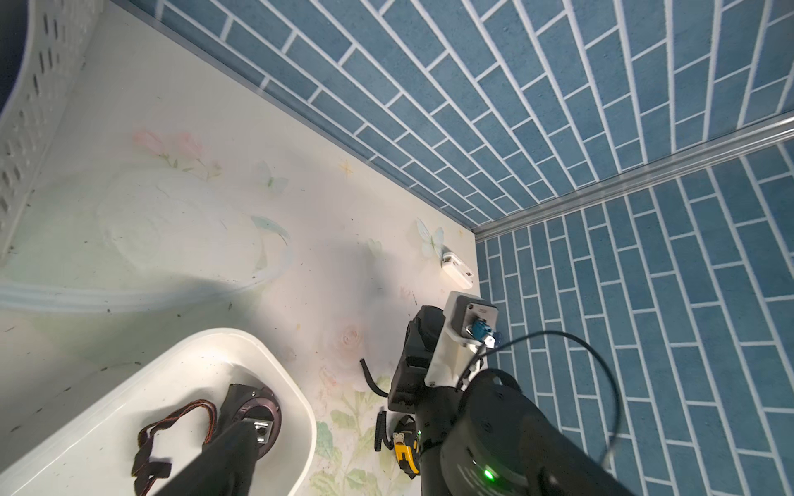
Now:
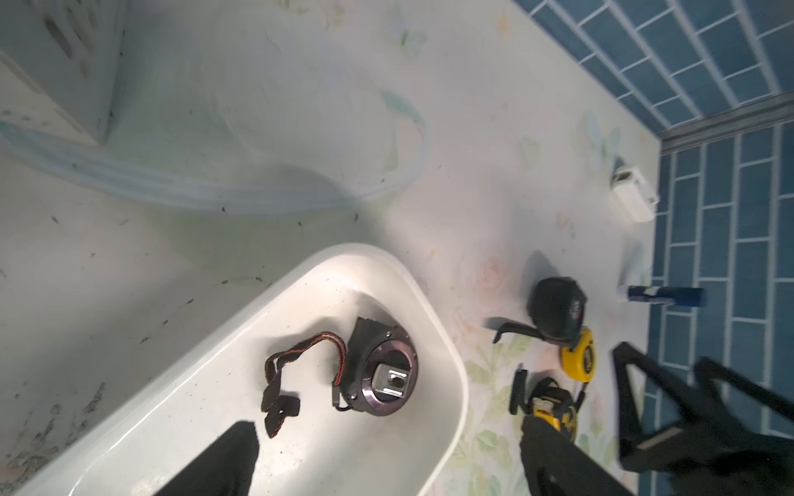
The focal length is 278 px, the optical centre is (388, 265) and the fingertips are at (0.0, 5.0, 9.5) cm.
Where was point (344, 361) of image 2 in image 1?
[215, 422]
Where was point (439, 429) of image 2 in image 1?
[294, 466]
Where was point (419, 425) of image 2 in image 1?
[280, 465]
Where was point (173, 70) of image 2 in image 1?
[73, 213]
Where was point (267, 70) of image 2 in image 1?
[156, 209]
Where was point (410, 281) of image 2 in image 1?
[263, 349]
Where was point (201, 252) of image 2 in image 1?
[83, 347]
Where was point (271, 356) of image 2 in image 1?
[145, 427]
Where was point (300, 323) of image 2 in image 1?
[175, 396]
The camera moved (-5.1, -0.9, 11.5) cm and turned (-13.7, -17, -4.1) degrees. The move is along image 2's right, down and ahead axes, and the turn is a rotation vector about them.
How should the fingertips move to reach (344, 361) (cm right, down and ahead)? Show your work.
In image 1: (215, 422)
Lens distortion: small, but non-square pixels can throw off triangulation
Depth by eye ≈ 21.1 cm
Right of the camera ≈ -3.3 cm
Down from the camera ≈ 6.8 cm
From the fingertips = (right, down, depth) − fingertips = (-3.3, 6.8, 21.1) − (0.0, 5.0, 9.5) = (-3.3, 1.8, 11.6) cm
Between the fingers? no
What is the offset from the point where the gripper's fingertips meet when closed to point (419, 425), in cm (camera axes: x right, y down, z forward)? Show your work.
In image 1: (280, 465)
Lens distortion: small
With the camera's turn undone = (280, 465) rotated by (13.7, 17, 4.1) degrees = (366, 364)
Parallax in y = 364 − 425 = -61 px
Pixels from centre = 364 − 265 = 99 px
Depth = (focal length × move down − pixels from centre × move ahead) / parallax = (278 × (-0.9) − 99 × 11.5) / (-61) = (-250.2 − 1138.5) / (-61) = -1388.7 / (-61) = 22.8 cm
Right of the camera ≈ 2.6 cm
Down from the camera ≈ 12.3 cm
From the fingertips = (right, down, depth) − fingertips = (2.6, 12.3, 22.8) − (0.0, 5.0, 9.5) = (2.6, 7.3, 13.3) cm
Between the fingers? no
